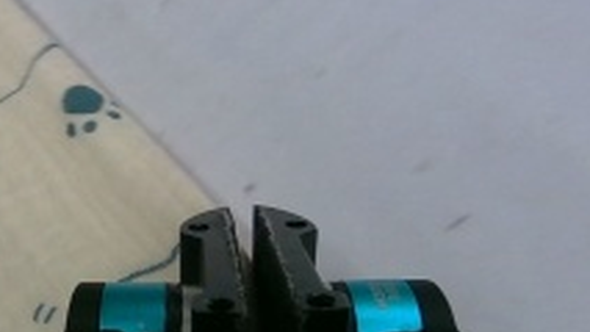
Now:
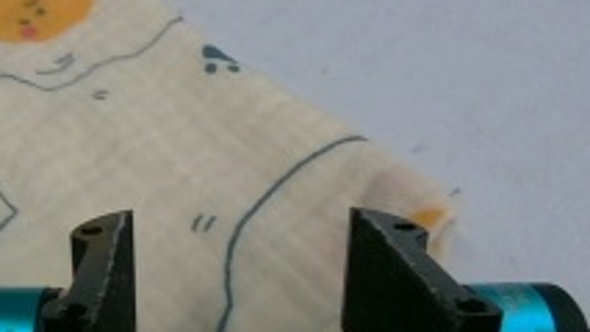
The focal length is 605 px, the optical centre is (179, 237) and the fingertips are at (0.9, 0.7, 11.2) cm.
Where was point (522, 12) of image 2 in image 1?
out of view
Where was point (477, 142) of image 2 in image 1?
[489, 157]
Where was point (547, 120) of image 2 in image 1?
[570, 129]
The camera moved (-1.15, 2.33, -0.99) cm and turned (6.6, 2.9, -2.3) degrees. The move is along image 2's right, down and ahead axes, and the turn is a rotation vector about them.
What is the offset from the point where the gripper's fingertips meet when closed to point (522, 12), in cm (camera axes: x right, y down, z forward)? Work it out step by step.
Match in image 1: out of view, so can't triangulate
Depth ≈ 16.3 cm
Right of the camera = (x - centre x) · depth / focal length = (522 - 179) · 16.3 / 605 = 9.2 cm
Down from the camera = (y - centre y) · depth / focal length = (12 - 237) · 16.3 / 605 = -6.1 cm
From the fingertips = (right, down, depth) - fingertips = (9.2, -6.1, 16.3) - (0.9, 0.7, 11.2) = (8.3, -6.8, 5.1) cm
If I closed now, would that point be between the fingertips? no
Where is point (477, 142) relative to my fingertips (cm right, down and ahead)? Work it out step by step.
Match in image 1: (489, 157)
Lens distortion: small
Corrected for the turn = (489, 157) rotated by (-6.6, -2.9, 2.3) degrees = (451, 240)
Disparity in y = 240 - 142 = 98 px
Pixels from centre = 240 - 237 = 3 px
Depth = (focal length · move down - pixels from centre · move ahead) / disparity = (605 · 2.33 - 3 · (-0.99)) / 98 = (1409.65 - (-2.97)) / 98 = 1412.62 / 98 = 14.4 cm
Right of the camera = (x - centre x) · depth / focal length = (477 - 179) · 14.4 / 605 = 7.1 cm
Down from the camera = (y - centre y) · depth / focal length = (142 - 237) · 14.4 / 605 = -2.3 cm
From the fingertips = (right, down, depth) - fingertips = (7.1, -2.3, 14.4) - (0.9, 0.7, 11.2) = (6.2, -3.0, 3.2) cm
If I closed now, would that point be between the fingertips? no
